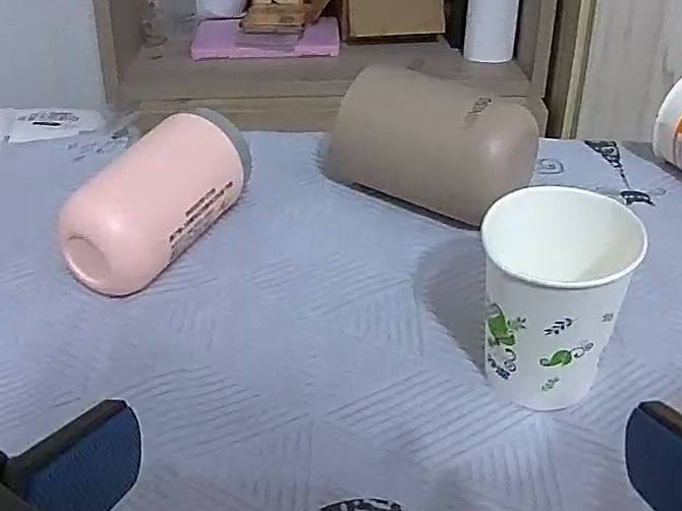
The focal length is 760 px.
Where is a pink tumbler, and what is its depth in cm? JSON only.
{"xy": [153, 219], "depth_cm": 36.1}
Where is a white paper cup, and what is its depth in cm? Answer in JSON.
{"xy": [560, 295], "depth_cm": 28.0}
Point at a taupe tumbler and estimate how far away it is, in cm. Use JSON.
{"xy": [433, 158], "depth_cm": 41.2}
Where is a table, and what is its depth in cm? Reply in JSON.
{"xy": [265, 336], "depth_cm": 36.0}
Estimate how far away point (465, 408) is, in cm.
32.6
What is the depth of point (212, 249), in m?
0.414
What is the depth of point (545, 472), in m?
0.297
